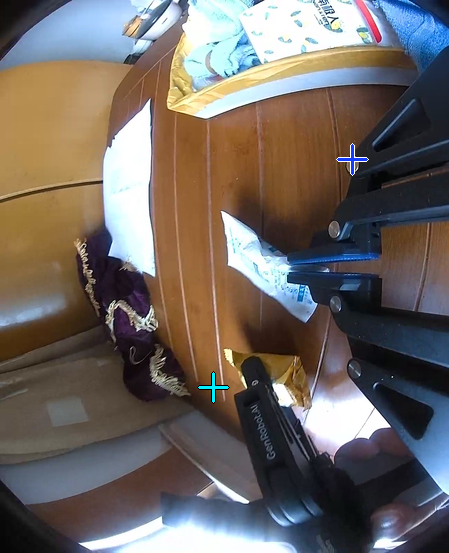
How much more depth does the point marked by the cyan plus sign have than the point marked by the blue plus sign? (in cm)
approx. 23.1 centimetres
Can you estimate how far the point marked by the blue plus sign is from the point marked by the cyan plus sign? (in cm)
approx. 33.0 centimetres
